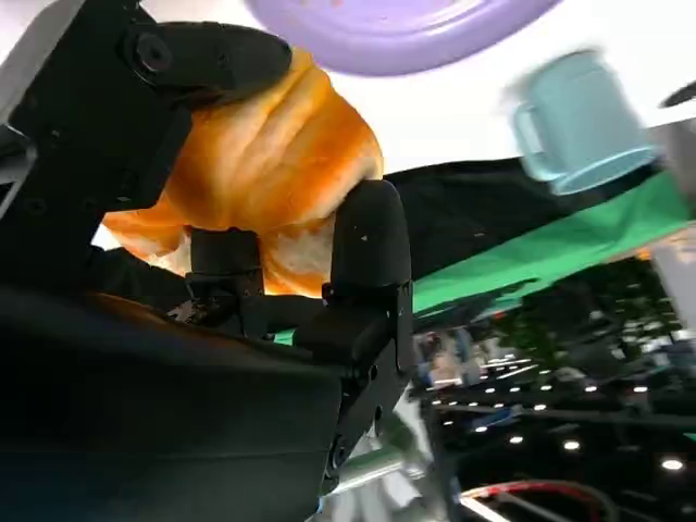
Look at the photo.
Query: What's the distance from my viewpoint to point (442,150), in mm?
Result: 456 mm
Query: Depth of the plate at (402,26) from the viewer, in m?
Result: 0.243 m
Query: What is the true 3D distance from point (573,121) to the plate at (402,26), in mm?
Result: 172 mm
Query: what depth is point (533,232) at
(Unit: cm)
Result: 91.2 cm
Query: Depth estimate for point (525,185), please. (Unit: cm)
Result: 91.8 cm
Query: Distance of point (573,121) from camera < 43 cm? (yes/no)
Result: yes
